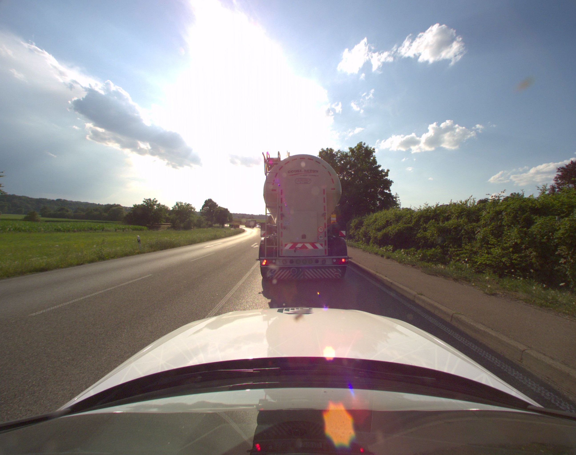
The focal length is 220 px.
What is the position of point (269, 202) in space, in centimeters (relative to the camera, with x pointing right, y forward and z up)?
(-70, 672, 75)

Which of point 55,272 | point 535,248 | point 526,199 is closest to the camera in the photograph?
point 535,248

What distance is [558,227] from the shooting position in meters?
4.27

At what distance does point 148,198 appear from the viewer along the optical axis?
71.5 meters

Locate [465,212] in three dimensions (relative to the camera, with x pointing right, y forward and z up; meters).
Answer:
(6.24, 7.74, 0.48)

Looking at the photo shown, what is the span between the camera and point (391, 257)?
9.42m

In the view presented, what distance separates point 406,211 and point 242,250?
10.5 meters

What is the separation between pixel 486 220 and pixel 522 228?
1.18 m

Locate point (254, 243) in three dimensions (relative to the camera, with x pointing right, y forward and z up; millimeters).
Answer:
(-3618, 20734, -1615)

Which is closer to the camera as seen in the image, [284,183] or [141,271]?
[284,183]

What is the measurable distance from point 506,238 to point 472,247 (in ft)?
3.02

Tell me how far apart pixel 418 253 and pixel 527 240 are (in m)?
3.34

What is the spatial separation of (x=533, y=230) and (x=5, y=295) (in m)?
12.1

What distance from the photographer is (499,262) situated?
5559 mm

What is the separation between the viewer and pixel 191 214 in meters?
77.8

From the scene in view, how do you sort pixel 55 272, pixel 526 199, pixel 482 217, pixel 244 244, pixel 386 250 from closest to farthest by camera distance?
pixel 526 199 → pixel 482 217 → pixel 55 272 → pixel 386 250 → pixel 244 244

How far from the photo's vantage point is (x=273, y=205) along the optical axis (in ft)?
22.5

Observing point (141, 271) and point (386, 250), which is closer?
point (141, 271)

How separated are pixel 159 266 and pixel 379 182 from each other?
83.7ft

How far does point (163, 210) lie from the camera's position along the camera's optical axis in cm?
7560

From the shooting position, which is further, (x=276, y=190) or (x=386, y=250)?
(x=386, y=250)

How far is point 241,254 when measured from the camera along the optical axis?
12.5 metres

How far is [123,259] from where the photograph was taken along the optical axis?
34.4 feet
